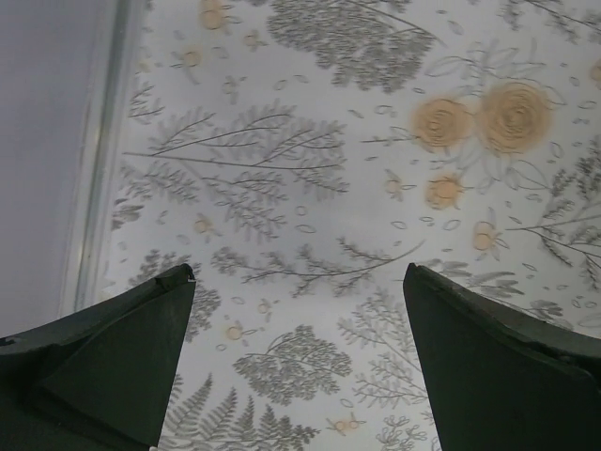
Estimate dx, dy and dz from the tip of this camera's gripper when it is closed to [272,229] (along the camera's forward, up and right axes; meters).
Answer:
(0.074, 0.018, -0.016)

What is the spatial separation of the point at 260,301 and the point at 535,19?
221mm

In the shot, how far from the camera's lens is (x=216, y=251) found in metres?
0.228

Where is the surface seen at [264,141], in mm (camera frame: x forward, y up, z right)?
(214, 52, -22)

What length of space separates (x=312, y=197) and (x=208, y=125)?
7.4 centimetres

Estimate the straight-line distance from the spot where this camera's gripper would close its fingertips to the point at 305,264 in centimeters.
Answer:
7.7

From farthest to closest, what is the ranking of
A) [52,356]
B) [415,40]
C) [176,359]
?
[415,40] > [176,359] > [52,356]

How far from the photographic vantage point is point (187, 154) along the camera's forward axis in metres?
0.218

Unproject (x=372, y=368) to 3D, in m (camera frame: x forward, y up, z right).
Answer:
(0.236, -0.088, 0.045)

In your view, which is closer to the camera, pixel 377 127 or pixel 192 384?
pixel 377 127

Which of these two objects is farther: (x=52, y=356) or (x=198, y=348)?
(x=198, y=348)

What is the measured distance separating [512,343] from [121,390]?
0.299 feet

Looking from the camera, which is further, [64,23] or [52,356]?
[64,23]

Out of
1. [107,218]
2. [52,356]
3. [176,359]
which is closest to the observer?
[52,356]

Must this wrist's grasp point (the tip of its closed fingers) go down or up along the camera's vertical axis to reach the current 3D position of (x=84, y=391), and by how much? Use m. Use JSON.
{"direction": "down", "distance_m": 0.017}

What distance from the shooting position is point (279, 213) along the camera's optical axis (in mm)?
221

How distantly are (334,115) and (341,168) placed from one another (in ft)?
0.100

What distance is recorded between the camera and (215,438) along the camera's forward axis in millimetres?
251

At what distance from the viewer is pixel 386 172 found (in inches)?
8.41

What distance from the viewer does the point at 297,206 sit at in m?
0.220

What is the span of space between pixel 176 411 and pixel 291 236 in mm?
146

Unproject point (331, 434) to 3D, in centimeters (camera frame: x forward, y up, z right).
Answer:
(24.6, -13.7, 2.0)

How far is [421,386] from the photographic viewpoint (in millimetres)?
237

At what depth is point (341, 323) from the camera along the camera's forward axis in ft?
0.760

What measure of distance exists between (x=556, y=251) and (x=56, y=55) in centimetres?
31.5

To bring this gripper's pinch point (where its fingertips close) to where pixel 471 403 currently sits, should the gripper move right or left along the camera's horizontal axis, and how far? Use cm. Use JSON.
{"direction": "right", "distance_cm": 4.3}

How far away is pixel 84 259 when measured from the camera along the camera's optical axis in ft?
0.782
